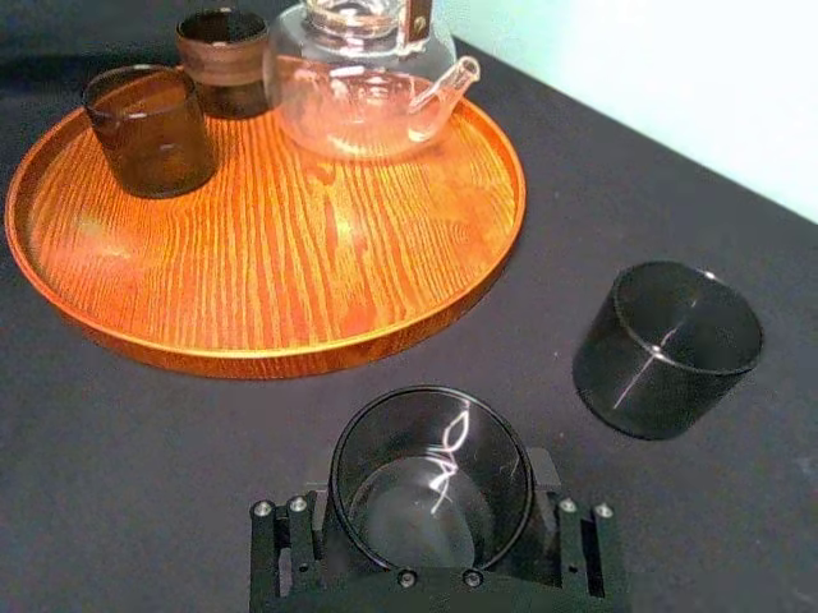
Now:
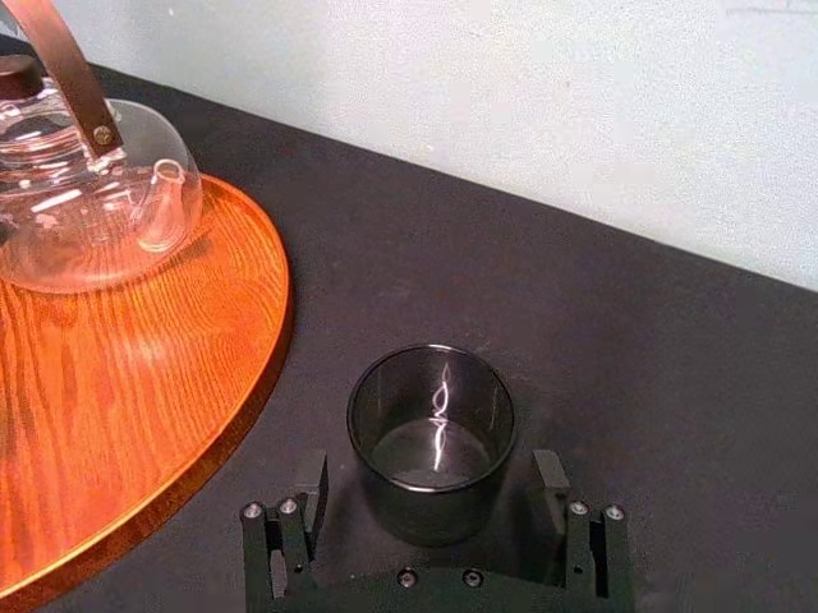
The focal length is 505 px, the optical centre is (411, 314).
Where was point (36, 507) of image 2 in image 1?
[309, 306]
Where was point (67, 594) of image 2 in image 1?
[332, 374]
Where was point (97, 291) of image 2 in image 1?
[351, 162]
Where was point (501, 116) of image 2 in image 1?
[749, 98]
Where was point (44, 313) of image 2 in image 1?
[308, 167]
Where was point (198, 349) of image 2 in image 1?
[437, 228]
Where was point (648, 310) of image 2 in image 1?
out of view
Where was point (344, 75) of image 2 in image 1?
[595, 30]
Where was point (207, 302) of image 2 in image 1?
[445, 194]
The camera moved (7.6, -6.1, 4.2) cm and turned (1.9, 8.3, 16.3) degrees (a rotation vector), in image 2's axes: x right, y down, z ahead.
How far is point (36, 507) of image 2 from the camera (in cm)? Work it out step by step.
In image 1: (309, 306)
Lens distortion: small
Without the rotation = (309, 306) rotated by (-1.9, -8.3, -16.3) degrees = (235, 363)
Parallax in x = 235 - 36 = 199 px
Pixels from centre = 235 - 411 = -176 px
Depth = (focal length * move right - pixels from centre * move ahead) / parallax = (505 * 7.6 - (-176) * 4.2) / 199 = (3838 - (-739.2)) / 199 = 4577.2 / 199 = 23.0 cm
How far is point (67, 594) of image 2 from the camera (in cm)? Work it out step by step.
In image 1: (332, 374)
Lens distortion: small
Without the rotation = (332, 374) rotated by (-1.9, -8.3, -16.3) degrees = (279, 424)
Parallax in x = 279 - 67 = 212 px
Pixels from centre = 279 - 411 = -132 px
Depth = (focal length * move right - pixels from centre * move ahead) / parallax = (505 * 7.6 - (-132) * 4.2) / 212 = (3838 - (-554.4)) / 212 = 4392.4 / 212 = 20.7 cm
